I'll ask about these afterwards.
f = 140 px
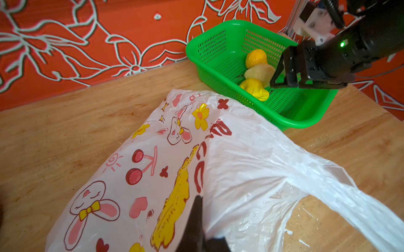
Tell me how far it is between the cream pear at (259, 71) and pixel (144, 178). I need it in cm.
37.2 cm.
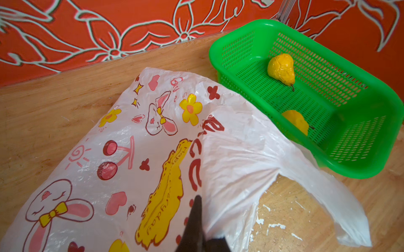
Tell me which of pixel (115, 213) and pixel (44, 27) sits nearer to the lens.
Pixel (115, 213).
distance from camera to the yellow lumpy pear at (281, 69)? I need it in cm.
38.6 cm.
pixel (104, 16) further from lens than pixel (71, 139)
Yep.
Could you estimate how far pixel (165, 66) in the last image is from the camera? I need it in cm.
42.3 cm.
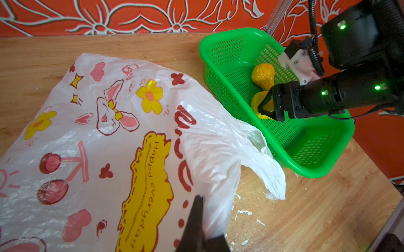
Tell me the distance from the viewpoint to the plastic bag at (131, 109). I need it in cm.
22.6 cm.
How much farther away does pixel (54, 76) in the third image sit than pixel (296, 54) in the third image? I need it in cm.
6.5 cm.
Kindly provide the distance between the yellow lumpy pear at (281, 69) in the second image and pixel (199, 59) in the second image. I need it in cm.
23.9 cm.
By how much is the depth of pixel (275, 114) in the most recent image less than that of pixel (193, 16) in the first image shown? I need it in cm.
16.2 cm.
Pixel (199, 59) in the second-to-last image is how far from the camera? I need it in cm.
44.9 cm.
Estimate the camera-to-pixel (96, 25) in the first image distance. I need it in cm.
36.0 cm.
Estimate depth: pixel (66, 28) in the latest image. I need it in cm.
37.1 cm.
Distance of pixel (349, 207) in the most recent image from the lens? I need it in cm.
33.9 cm.
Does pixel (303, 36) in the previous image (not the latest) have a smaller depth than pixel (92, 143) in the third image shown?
Nope.
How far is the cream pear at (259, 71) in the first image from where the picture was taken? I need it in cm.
39.6 cm.
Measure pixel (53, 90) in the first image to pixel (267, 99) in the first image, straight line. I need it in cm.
62.7 cm.
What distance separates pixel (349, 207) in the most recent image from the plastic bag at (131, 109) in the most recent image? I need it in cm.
52.5 cm.
